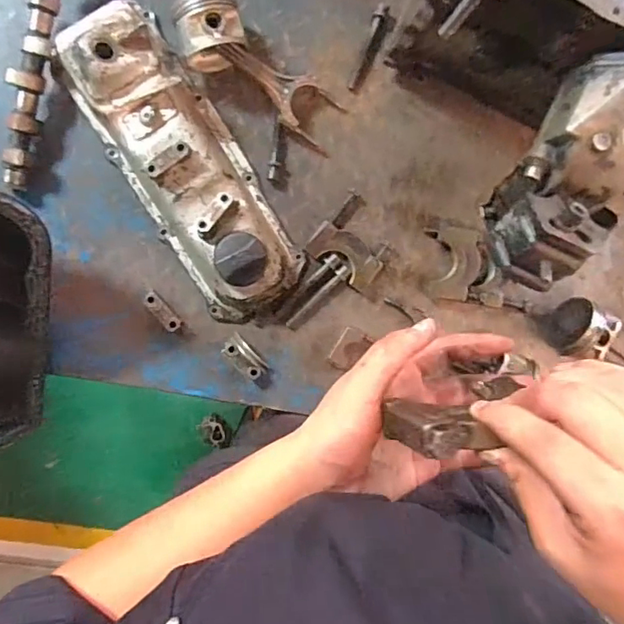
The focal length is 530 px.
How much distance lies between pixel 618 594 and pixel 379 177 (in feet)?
1.785

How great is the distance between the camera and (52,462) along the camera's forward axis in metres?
1.424

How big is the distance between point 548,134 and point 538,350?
1.164 ft

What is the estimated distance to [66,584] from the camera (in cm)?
32.9

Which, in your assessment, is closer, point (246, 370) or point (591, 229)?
point (591, 229)

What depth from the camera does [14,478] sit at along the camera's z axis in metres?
1.398

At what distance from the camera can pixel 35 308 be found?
55.9cm

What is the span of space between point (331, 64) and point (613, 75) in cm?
34.3

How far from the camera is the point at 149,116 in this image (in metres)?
0.609

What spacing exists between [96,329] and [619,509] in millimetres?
596

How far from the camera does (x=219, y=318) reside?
69.0 centimetres

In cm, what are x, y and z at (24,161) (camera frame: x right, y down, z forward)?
(-35.0, -18.2, 61.5)

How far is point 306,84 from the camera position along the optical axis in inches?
26.09

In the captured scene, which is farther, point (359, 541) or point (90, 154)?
point (90, 154)

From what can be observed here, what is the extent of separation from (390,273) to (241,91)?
1.004 feet

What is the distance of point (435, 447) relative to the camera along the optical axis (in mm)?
293

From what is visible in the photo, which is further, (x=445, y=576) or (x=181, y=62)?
(x=181, y=62)

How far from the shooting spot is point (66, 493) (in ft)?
4.715

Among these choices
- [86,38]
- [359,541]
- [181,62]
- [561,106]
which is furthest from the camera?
[181,62]

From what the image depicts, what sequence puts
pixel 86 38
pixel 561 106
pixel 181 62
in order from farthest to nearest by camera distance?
1. pixel 181 62
2. pixel 86 38
3. pixel 561 106

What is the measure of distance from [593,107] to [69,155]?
58.9cm

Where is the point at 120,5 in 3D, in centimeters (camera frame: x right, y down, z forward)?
(-23.2, -36.6, 61.3)

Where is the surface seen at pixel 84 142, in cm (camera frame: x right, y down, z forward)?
(-30.2, -22.3, 67.3)
